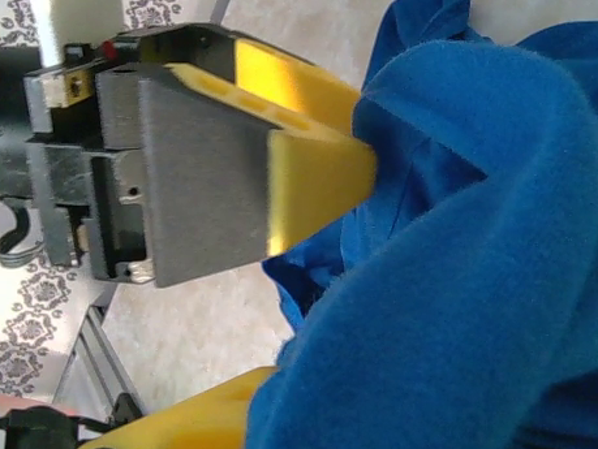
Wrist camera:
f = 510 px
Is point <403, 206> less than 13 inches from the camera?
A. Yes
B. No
A. Yes
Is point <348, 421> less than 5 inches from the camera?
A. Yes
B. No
A. Yes
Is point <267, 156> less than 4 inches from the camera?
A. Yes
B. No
B. No
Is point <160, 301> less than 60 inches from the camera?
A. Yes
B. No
A. Yes
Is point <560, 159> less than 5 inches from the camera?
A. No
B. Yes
B. Yes
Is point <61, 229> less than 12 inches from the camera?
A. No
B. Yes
B. Yes
